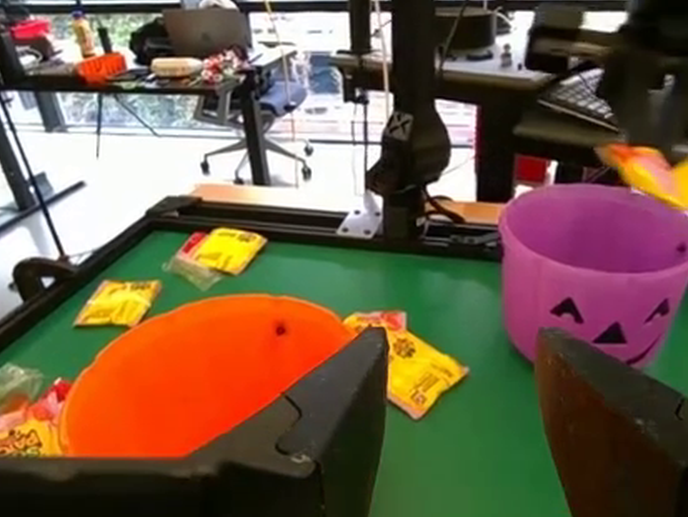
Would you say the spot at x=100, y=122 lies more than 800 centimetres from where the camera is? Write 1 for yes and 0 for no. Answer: 0
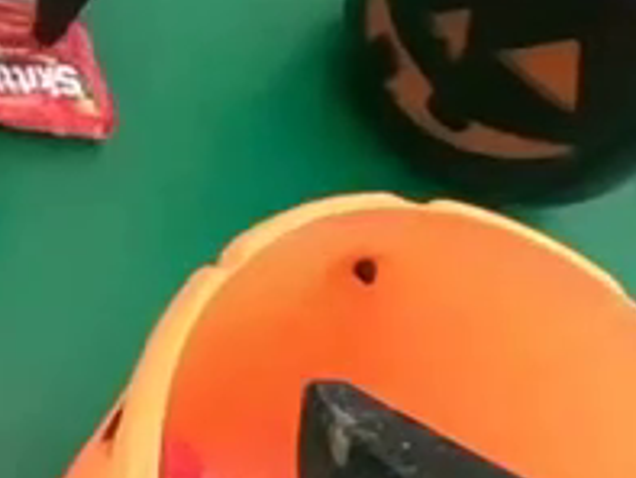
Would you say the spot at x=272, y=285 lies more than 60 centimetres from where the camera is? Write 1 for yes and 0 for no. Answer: 0
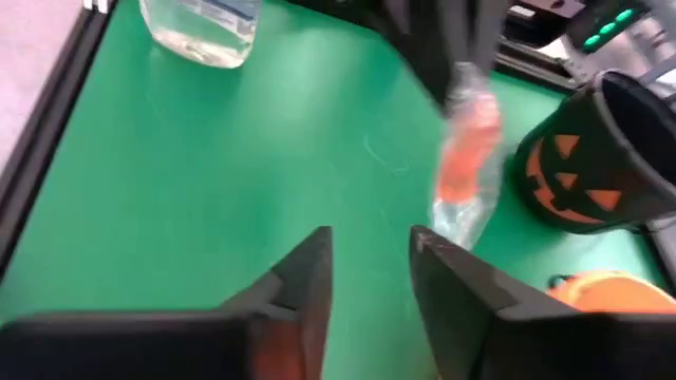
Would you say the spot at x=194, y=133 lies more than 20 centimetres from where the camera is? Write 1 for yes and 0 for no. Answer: 1
